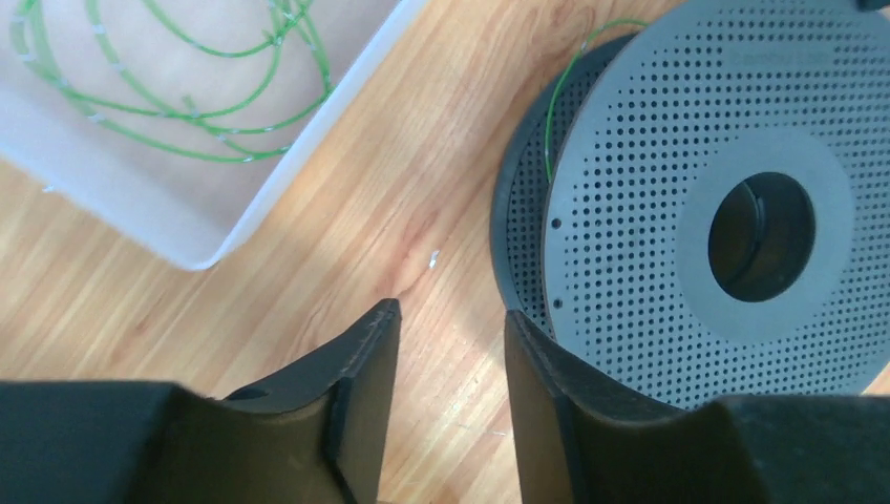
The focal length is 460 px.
[request] The dark perforated spool seen at (521, 188) - right of the hand or not? Yes or no?
[reply] Yes
[request] The dark perforated spool seen at (521, 188) — how far ahead of the fingertips along the approach axis (cm)?
[reply] 8.9 cm
